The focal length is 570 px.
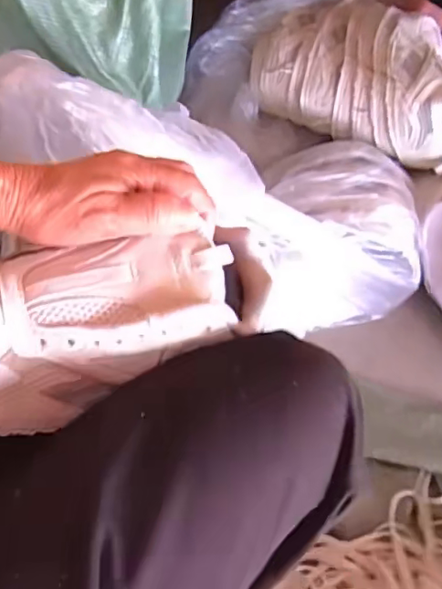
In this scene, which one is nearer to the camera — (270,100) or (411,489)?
(411,489)

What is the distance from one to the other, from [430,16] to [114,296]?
2.092 ft

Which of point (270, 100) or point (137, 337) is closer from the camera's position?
point (137, 337)

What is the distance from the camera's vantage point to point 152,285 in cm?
31.1

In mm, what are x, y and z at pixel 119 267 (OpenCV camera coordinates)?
(-56, -15, 312)

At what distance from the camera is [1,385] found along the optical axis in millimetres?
298

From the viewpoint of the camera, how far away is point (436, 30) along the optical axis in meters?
0.729

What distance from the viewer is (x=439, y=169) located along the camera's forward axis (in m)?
0.686

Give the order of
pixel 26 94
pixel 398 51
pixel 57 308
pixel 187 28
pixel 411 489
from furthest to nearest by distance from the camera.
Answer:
pixel 187 28, pixel 398 51, pixel 411 489, pixel 26 94, pixel 57 308

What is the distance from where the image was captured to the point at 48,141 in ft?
1.361

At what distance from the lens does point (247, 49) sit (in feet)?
2.722

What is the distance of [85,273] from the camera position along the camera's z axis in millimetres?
306

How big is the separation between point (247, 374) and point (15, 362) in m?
0.120

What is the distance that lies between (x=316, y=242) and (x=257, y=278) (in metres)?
0.267

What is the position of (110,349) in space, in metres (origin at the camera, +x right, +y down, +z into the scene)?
(-0.058, 0.028, 0.299)

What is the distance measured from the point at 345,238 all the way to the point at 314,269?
48 mm

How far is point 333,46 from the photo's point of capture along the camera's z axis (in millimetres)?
737

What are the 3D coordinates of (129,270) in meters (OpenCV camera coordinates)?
(-0.051, -0.013, 0.313)

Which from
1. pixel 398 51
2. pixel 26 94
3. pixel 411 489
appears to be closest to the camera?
pixel 26 94

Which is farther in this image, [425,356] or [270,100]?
[270,100]

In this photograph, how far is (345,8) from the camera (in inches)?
30.67

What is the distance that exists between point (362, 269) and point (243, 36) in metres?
0.420

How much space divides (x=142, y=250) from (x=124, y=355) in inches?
2.38
